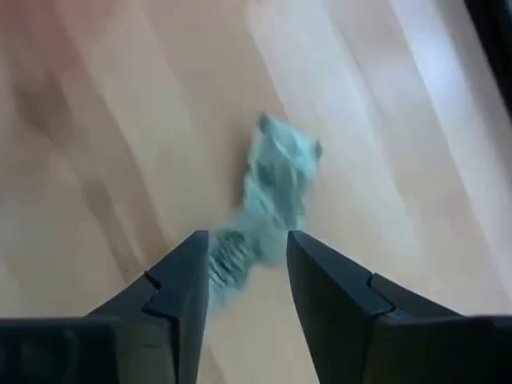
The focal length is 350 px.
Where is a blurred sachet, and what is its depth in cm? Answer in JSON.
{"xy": [268, 203], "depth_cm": 14.8}
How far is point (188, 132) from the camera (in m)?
0.150
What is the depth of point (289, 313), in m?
0.156
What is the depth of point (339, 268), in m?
0.077
